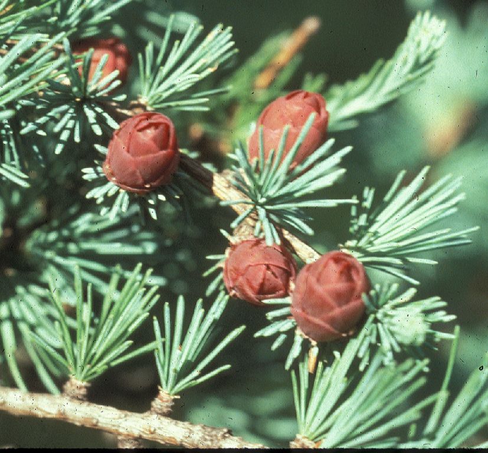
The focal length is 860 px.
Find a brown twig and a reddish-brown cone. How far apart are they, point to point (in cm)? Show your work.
Brown twig: pixel (225, 191), depth ≈ 14.0 cm
Reddish-brown cone: pixel (329, 296), depth ≈ 12.5 cm
Offset across the image ≈ 2.2 cm
Depth offset = 14.0 - 12.5 = 1.5 cm
Distance = √(offset across the image² + depth offset²) = √(2.2² + 1.5²) = 2.7 cm
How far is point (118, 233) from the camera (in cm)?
16.4
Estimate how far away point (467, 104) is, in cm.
21.0
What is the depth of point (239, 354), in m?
0.173
